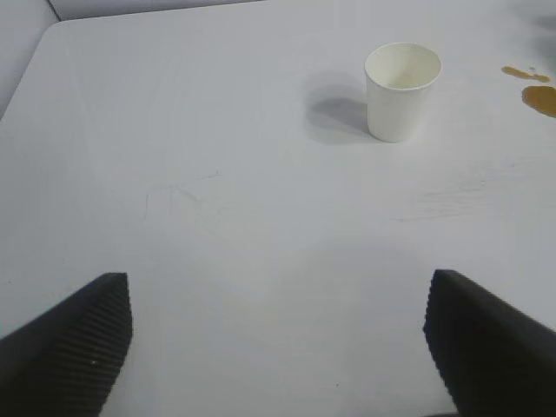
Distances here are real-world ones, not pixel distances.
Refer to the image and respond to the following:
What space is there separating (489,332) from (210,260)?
340 millimetres

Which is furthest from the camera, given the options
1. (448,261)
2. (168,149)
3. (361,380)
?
(168,149)

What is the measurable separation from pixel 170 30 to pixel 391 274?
18.57 inches

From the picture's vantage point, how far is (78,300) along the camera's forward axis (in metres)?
0.100

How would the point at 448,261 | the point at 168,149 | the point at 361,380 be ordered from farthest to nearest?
the point at 168,149 → the point at 448,261 → the point at 361,380

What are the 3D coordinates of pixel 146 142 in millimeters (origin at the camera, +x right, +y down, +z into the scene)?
(-156, -61, 512)

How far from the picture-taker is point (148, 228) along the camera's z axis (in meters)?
0.440

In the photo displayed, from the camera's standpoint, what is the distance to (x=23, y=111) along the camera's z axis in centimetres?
55.9

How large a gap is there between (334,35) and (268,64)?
0.344 feet

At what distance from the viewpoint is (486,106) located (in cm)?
50.6

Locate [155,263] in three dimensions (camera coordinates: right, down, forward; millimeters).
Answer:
(-118, 62, 414)

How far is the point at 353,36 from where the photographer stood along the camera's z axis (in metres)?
0.606

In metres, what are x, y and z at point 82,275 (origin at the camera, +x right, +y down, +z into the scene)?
(-0.185, 0.073, 0.412)

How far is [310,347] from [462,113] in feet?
1.029

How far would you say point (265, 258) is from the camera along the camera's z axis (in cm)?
40.8

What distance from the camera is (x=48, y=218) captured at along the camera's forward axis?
455 millimetres

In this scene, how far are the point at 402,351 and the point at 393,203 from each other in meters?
0.142

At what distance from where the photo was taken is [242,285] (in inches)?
15.50

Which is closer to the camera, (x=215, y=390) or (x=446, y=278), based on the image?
(x=446, y=278)

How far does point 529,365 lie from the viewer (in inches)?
3.06

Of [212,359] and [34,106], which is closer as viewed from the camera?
[212,359]

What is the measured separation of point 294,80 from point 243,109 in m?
0.078

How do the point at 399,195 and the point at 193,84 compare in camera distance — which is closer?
the point at 399,195
